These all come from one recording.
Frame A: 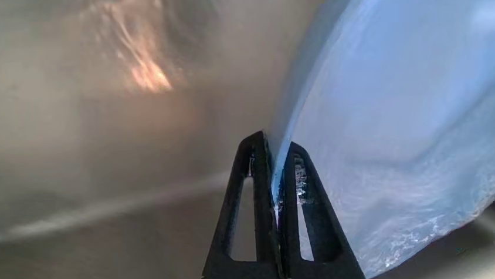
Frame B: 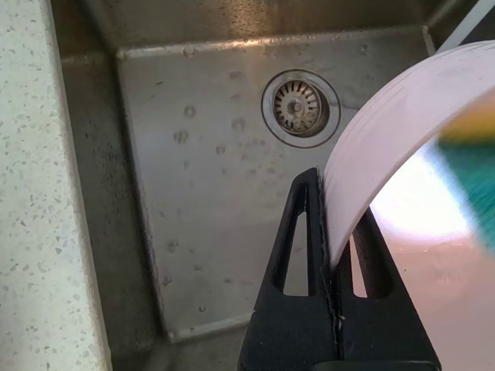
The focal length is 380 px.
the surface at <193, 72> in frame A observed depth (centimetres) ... 35.9
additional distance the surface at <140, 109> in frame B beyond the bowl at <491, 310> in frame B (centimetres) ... 35.5
